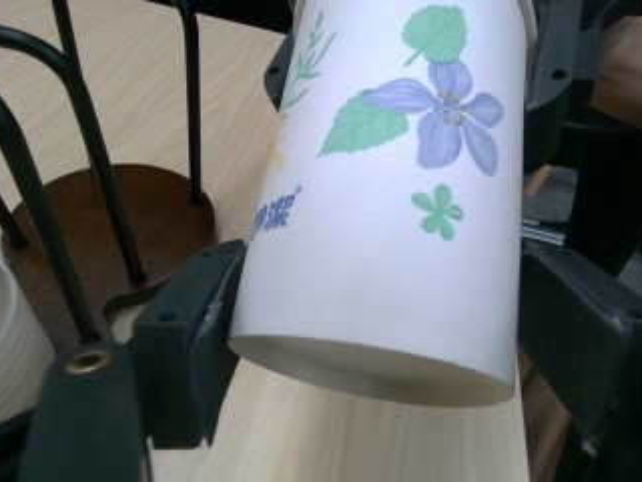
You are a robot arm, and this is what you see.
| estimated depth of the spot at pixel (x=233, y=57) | 0.445 m |
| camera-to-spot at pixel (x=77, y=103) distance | 0.150 m |
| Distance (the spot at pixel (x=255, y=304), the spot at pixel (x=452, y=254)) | 0.031 m |
